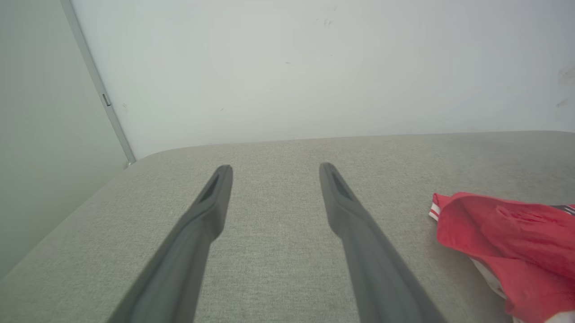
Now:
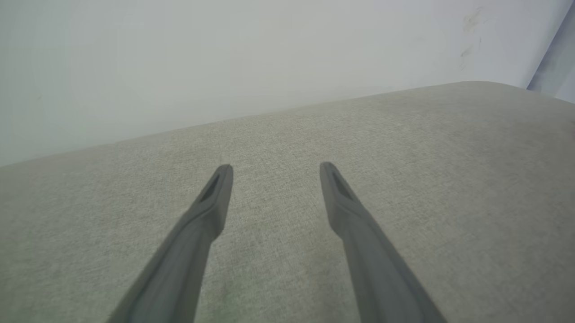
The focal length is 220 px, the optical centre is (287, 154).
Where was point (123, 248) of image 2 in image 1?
[298, 182]
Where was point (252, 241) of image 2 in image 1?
[357, 190]
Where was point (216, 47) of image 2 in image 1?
[332, 87]
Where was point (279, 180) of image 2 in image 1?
[371, 170]
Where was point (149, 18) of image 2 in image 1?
[296, 69]
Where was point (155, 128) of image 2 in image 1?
[283, 135]
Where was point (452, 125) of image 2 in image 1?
[503, 159]
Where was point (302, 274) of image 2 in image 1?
[380, 204]
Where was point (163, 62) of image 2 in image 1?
[298, 95]
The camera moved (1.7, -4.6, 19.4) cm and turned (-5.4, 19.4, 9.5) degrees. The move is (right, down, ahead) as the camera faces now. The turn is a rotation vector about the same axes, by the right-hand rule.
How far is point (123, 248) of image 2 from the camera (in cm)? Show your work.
Match in image 1: (298, 182)
Lens distortion: small
Without the rotation = (298, 182) rotated by (5.4, -19.4, -9.5) degrees = (225, 166)
Shift in x = 225 − 123 = 102 px
Pixels from centre = 225 − 287 = -62 px
Depth = (focal length × move right − pixels from centre × move ahead) ÷ shift = (220 × 1.7 − (-62) × 19.4) ÷ 102 = (374 − (-1202.8)) ÷ 102 = 1576.8 ÷ 102 = 15.5 cm
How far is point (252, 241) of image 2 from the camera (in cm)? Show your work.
Match in image 1: (357, 190)
Lens distortion: small
Without the rotation = (357, 190) rotated by (5.4, -19.4, -9.5) degrees = (283, 162)
Shift in y = 162 − 241 = -79 px
Pixels from centre = 162 − 154 = 8 px
Depth = (focal length × move down − pixels from centre × move ahead) ÷ shift = (220 × (-4.6) − 8 × 19.4) ÷ (-79) = (-1012 − 155.2) ÷ (-79) = -1167.2 ÷ (-79) = 14.8 cm
